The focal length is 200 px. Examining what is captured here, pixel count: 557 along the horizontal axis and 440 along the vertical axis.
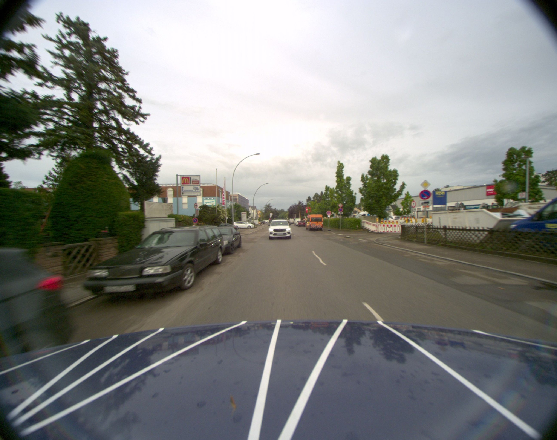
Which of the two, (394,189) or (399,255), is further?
(394,189)

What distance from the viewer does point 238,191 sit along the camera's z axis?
7533 centimetres

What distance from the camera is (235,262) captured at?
7.94m

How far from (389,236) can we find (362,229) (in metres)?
7.64

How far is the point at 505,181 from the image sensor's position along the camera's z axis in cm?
2414

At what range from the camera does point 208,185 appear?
165ft

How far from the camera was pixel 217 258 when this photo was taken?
6.98 m

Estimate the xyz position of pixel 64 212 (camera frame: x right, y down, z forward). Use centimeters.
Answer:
(-697, -30, 633)

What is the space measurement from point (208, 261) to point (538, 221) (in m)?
11.8

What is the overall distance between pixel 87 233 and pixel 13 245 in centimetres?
234

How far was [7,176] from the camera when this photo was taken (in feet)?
46.4

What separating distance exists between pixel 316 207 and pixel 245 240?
43989 millimetres

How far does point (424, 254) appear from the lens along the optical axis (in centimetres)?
912

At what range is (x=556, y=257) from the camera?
6297mm

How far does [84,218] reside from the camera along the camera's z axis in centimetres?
650

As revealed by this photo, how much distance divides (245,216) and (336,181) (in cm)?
2138

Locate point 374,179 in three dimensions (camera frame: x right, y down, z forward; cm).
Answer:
(1139, -521, 2363)

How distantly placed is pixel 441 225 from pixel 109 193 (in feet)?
55.0

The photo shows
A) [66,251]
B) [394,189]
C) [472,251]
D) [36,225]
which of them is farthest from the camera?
[394,189]

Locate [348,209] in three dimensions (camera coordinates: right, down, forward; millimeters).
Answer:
(10903, -1947, 30902)

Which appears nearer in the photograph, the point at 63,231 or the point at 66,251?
the point at 66,251

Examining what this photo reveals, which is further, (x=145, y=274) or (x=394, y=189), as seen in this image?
(x=394, y=189)

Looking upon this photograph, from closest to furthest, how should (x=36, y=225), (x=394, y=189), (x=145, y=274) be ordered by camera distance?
(x=145, y=274) < (x=36, y=225) < (x=394, y=189)
